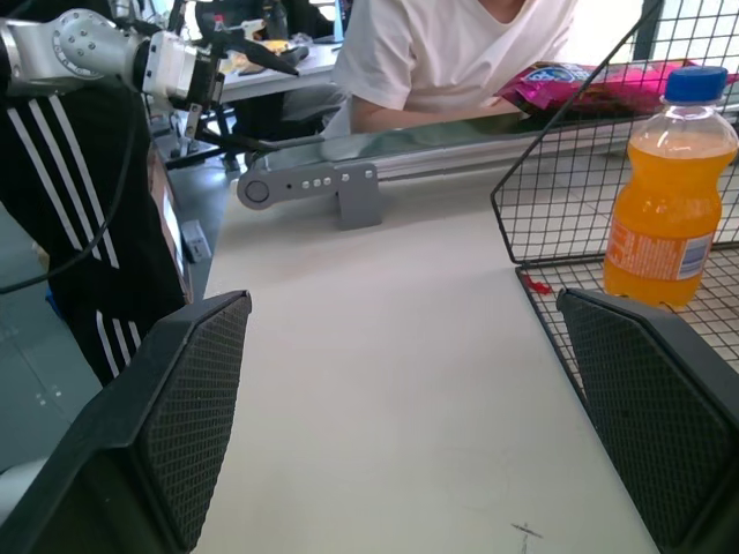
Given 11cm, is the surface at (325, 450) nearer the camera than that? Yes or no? No
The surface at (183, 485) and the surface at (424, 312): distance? Around 302mm
